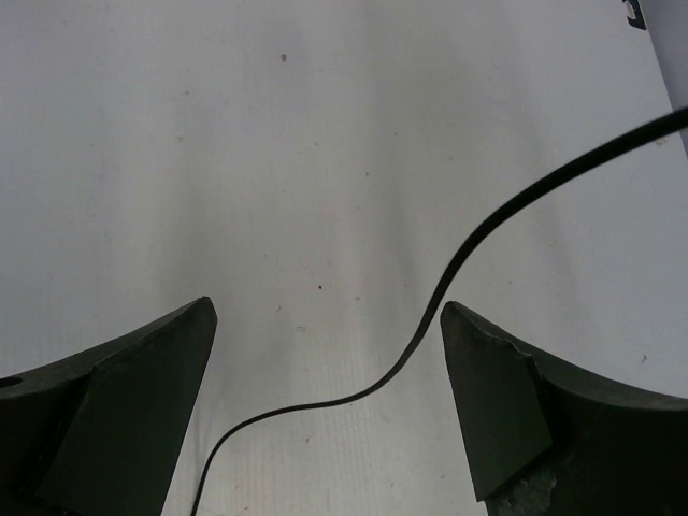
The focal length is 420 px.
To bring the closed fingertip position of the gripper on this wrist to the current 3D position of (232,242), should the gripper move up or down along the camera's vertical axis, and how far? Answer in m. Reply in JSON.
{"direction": "up", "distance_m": 0.030}

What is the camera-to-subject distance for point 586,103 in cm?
44.0

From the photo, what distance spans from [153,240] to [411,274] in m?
0.173

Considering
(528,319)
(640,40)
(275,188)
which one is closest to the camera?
(275,188)

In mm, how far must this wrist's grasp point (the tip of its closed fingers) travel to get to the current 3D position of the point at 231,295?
122

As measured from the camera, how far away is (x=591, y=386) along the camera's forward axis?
77 millimetres

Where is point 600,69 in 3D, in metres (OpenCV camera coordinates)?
(0.287, -0.219, 0.466)

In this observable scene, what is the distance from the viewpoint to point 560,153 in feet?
1.331

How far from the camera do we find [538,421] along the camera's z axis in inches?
3.18

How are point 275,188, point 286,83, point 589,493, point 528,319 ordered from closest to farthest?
point 589,493 → point 275,188 → point 286,83 → point 528,319

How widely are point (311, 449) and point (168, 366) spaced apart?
164 millimetres

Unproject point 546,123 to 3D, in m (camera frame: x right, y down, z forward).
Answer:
(0.198, -0.138, 0.408)

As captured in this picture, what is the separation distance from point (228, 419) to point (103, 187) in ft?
0.497

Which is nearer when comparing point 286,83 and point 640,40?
point 286,83

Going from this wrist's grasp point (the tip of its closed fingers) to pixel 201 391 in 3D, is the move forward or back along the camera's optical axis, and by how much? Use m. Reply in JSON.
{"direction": "forward", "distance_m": 0.086}

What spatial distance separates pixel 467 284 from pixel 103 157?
0.261 meters

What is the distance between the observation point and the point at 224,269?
25.7 cm

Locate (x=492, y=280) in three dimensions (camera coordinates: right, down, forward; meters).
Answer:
(0.119, 0.012, 0.335)

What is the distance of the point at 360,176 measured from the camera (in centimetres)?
31.1

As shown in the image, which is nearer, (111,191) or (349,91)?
(111,191)

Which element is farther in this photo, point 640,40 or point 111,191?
point 640,40

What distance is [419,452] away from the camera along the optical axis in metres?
0.277

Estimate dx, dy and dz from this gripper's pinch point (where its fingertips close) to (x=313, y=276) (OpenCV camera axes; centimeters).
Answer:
(-1.4, -0.8, 12.9)

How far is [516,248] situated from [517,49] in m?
0.214

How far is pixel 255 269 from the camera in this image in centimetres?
26.4

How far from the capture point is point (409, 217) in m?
0.318

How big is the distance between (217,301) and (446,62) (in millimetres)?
291
